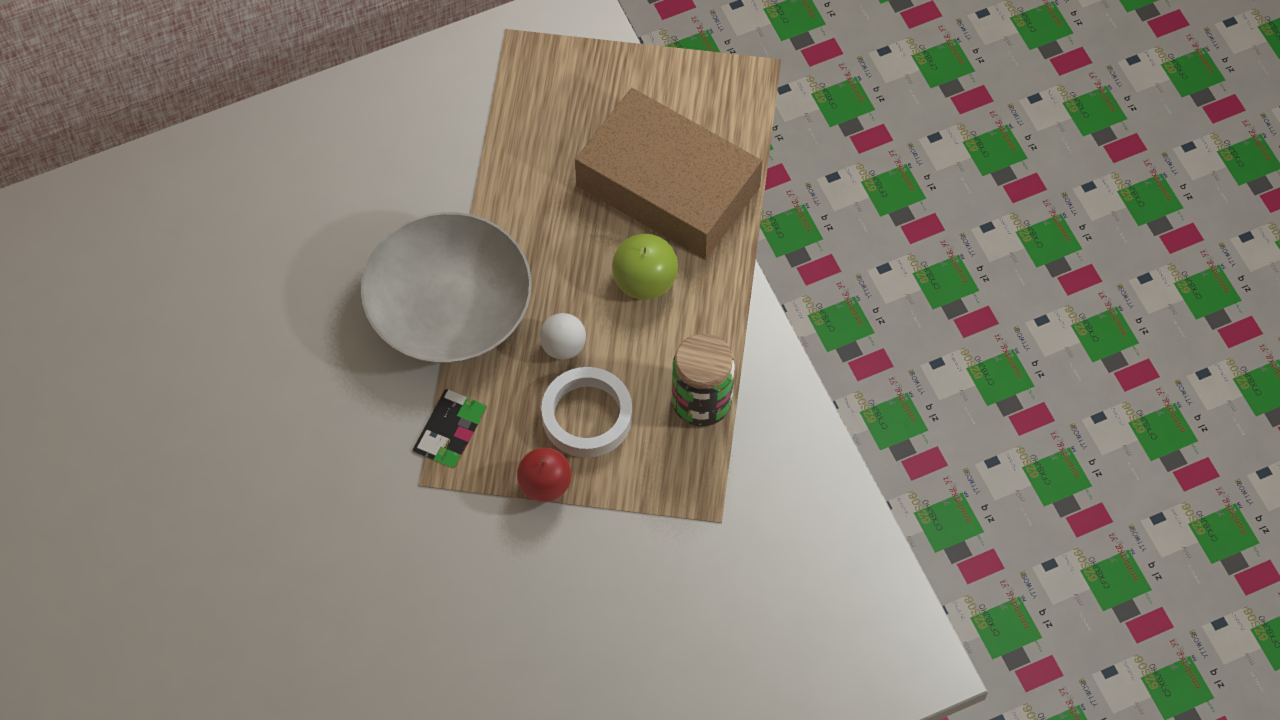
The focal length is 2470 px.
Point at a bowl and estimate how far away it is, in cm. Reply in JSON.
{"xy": [446, 287], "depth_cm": 287.7}
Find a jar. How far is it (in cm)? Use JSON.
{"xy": [702, 380], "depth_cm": 270.4}
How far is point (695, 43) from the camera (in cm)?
386.7
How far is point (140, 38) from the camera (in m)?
2.950
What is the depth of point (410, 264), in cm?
288.2
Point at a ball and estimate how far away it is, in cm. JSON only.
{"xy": [562, 336], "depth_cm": 279.6}
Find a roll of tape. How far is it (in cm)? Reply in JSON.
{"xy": [579, 381], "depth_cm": 280.9}
